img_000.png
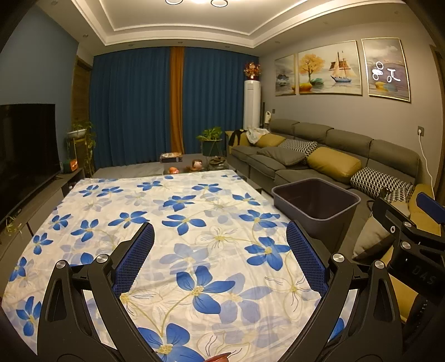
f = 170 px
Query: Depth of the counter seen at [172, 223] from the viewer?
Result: 1.4 ft.
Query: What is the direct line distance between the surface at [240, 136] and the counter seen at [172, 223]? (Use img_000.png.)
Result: 8.8 ft.
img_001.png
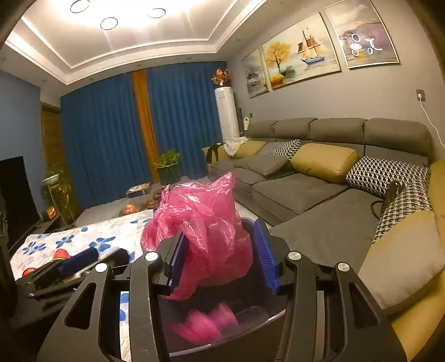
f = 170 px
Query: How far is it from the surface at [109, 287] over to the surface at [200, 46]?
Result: 11.7 ft.
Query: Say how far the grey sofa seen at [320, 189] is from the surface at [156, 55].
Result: 10.4 ft.
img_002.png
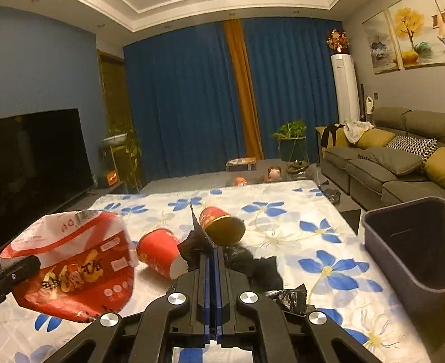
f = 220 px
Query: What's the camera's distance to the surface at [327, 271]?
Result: 0.9 ft.
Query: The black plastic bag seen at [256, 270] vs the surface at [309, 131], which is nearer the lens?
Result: The black plastic bag seen at [256, 270].
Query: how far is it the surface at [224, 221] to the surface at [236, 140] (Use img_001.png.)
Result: 8.7 ft.
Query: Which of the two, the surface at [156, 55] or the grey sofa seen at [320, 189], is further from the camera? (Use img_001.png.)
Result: The surface at [156, 55].
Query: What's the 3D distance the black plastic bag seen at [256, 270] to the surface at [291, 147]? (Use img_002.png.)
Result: 4.0 ft.
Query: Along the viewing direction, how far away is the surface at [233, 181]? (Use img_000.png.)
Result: 2.3 ft.
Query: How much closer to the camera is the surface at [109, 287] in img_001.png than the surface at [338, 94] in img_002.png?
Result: 9.0 ft.
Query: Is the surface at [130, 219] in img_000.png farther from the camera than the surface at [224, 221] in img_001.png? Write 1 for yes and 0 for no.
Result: 1
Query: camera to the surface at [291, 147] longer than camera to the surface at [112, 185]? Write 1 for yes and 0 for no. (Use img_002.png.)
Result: 0
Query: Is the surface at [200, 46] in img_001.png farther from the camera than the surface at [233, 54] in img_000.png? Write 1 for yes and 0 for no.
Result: 0
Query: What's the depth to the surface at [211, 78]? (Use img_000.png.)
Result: 10.1 ft.
